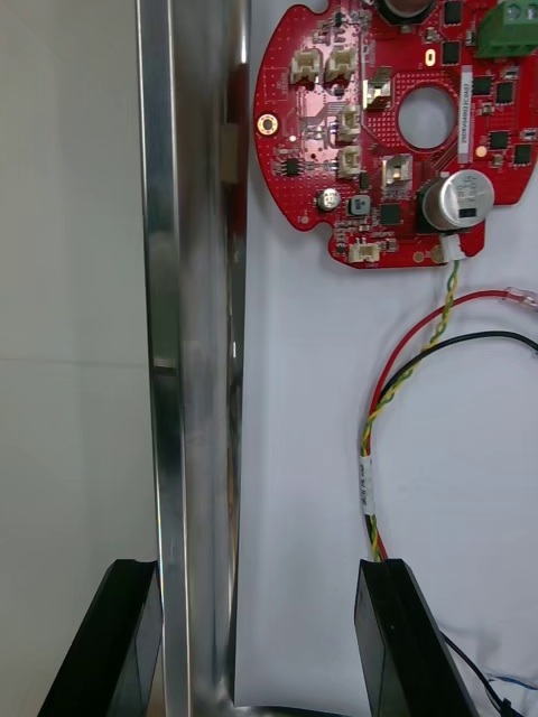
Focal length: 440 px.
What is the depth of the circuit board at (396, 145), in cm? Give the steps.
Real size ≈ 7.3 cm
Edges: (396, 22), (396, 267)
Size in the image = 267 - 22 = 245 px
Distance = focal length × real size / size in the image = 440 × 7.3 / 245 = 13.1 cm
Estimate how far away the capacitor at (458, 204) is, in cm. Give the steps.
Real size ≈ 1.6 cm
Edges: (450, 176), (466, 227)
Size in the image = √((466 - 450)² + (227 - 176)²) = 53 px
Distance = focal length × real size / size in the image = 440 × 1.6 / 53 = 13.3 cm
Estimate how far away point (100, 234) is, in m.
0.172
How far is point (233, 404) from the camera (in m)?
0.170
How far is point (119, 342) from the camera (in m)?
0.179
